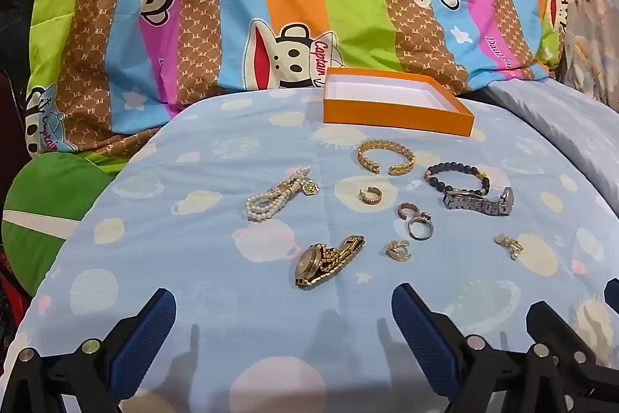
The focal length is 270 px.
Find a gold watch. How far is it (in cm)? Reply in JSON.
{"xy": [328, 260], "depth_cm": 16.5}
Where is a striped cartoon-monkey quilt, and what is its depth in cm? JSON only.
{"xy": [282, 12], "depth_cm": 46.5}
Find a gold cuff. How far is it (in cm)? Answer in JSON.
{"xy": [386, 157], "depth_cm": 25.9}
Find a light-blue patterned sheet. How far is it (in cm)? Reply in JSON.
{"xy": [194, 258], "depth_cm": 18.5}
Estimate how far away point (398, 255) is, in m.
0.168
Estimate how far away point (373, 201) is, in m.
0.209
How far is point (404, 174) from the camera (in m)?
0.236
